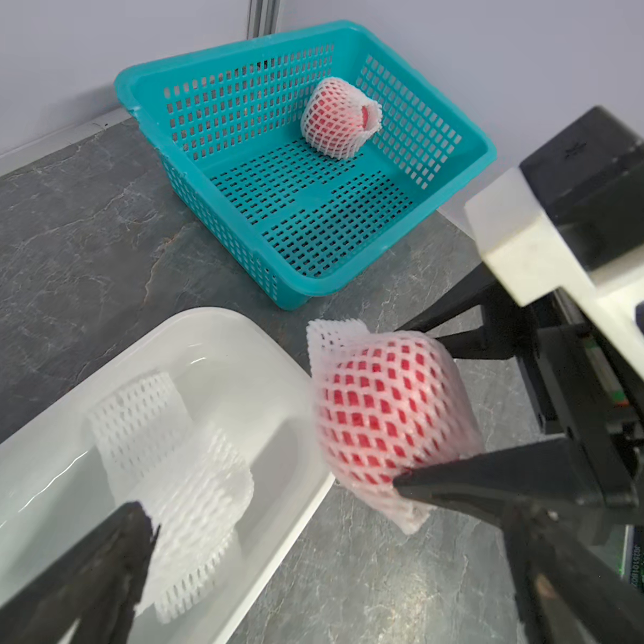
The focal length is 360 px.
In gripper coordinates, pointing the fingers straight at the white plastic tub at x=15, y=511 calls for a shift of 203 mm left and 130 mm down.
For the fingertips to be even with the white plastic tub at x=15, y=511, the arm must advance 99 mm.
